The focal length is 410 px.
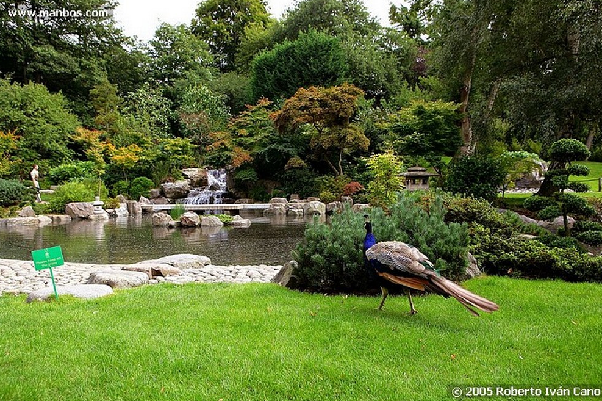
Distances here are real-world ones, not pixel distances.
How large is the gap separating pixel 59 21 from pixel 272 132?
51.0ft

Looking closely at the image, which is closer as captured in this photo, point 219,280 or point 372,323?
point 372,323

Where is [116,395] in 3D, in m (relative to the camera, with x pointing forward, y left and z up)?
(2.12, 0.96, -1.01)

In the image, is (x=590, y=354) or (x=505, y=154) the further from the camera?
(x=505, y=154)

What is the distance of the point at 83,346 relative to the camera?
2743 mm

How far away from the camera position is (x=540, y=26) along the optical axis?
32.7 feet

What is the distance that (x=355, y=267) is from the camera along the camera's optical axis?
421 cm

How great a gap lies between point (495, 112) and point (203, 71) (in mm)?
19885

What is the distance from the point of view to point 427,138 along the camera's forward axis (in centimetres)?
1634

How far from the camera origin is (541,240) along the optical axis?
618cm

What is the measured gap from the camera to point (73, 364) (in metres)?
2.46

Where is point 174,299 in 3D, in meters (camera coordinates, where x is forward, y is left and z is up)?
(4.13, 1.28, -1.00)

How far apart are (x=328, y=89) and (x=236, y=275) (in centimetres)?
1274

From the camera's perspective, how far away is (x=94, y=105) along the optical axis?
23361mm

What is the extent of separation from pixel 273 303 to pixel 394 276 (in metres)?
1.25

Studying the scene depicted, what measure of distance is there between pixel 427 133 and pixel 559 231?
31.9ft

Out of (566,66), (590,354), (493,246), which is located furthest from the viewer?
(566,66)

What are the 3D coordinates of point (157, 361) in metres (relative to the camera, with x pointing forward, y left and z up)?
(2.49, 0.88, -0.98)

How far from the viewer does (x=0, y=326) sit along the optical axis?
10.5 ft

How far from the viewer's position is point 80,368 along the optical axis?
2.40 metres

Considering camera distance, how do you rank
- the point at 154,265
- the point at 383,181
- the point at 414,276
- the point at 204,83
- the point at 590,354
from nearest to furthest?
the point at 590,354 < the point at 414,276 < the point at 154,265 < the point at 383,181 < the point at 204,83

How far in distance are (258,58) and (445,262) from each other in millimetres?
22185

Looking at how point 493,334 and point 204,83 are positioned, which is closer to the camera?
point 493,334
